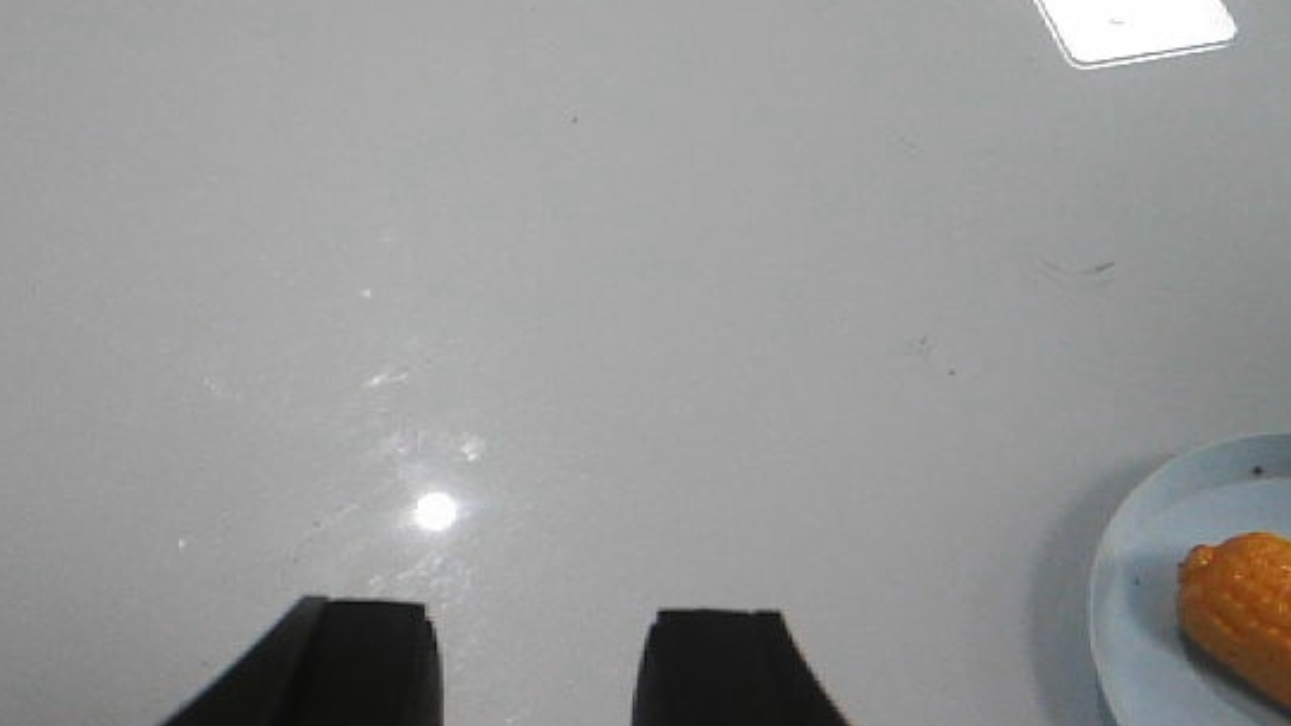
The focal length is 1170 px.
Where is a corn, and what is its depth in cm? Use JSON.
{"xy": [1244, 583], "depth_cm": 40.2}
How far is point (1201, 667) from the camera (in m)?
0.43
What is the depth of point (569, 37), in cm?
63.7
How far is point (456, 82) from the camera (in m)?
0.62
